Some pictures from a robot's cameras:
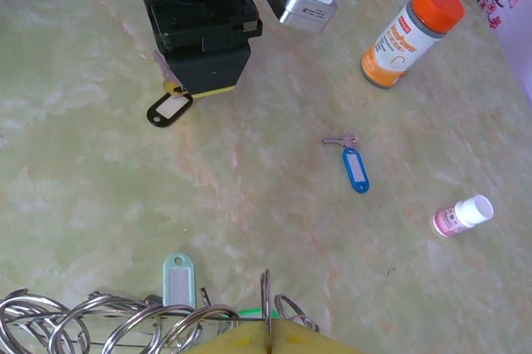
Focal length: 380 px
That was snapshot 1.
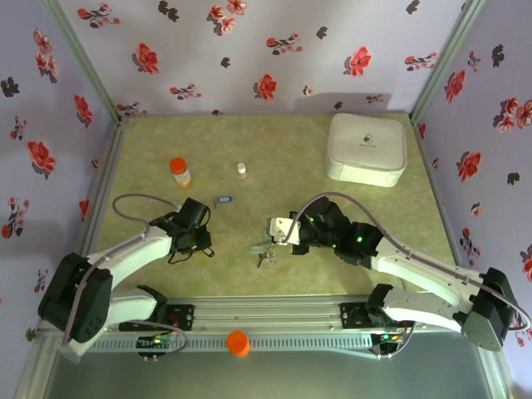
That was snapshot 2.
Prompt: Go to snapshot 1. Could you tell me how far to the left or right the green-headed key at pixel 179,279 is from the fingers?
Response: left: 5.9 centimetres

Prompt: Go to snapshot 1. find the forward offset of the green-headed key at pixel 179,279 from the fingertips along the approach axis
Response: 14.3 centimetres

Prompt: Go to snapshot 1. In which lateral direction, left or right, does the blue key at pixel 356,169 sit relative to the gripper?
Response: right

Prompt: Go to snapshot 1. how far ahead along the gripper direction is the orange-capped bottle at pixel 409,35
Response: 35.0 centimetres

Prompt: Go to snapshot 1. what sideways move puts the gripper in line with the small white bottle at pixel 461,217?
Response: right: 19.1 centimetres

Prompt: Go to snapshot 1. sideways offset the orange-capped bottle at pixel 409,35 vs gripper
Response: right: 15.1 centimetres

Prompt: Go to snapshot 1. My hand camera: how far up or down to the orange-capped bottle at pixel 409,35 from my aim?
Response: up: 6.0 centimetres

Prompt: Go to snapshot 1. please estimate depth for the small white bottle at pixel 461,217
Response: 36.0 centimetres

